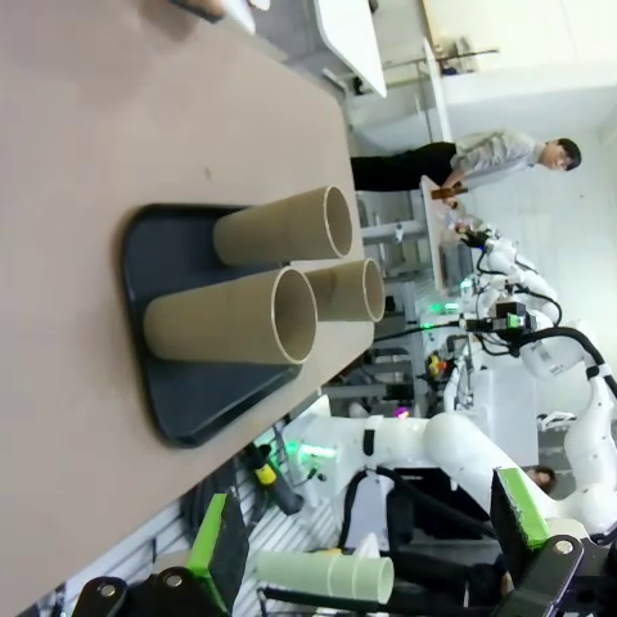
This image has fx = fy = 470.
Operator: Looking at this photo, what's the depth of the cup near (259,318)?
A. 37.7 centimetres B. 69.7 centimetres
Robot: A
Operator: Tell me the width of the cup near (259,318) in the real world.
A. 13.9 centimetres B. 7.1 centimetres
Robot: B
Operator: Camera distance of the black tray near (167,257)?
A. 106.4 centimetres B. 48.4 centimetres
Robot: B
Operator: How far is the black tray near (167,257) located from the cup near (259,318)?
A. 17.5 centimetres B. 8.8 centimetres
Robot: A
